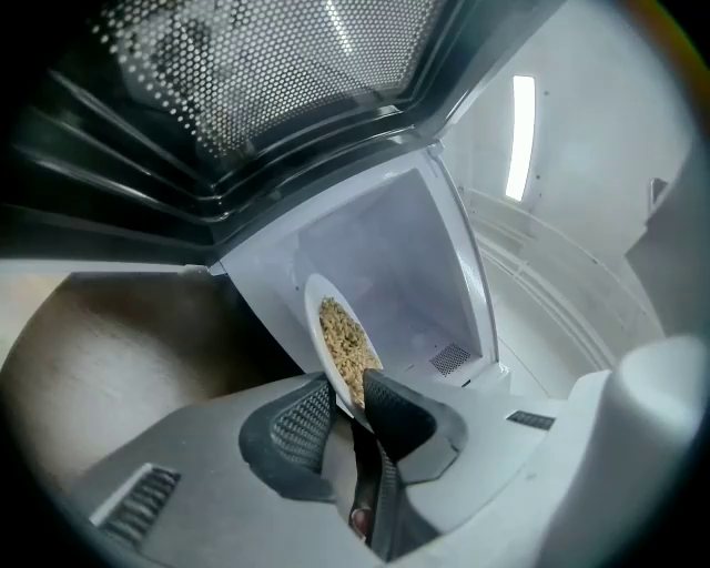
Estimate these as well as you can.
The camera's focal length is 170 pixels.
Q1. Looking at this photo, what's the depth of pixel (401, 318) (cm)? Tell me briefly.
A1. In camera coordinates, pixel (401, 318) has a depth of 40.0 cm.

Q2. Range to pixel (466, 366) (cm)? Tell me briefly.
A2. Pixel (466, 366) is at a depth of 21.4 cm.

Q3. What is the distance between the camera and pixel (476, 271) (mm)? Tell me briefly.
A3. From the viewpoint of this photo, pixel (476, 271) is 174 mm away.

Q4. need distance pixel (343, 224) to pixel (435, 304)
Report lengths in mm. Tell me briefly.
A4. The actual distance between pixel (343, 224) and pixel (435, 304) is close to 261 mm.

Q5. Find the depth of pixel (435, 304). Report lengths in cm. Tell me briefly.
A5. In camera coordinates, pixel (435, 304) has a depth of 28.9 cm.

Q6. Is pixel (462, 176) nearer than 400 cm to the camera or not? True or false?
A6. True

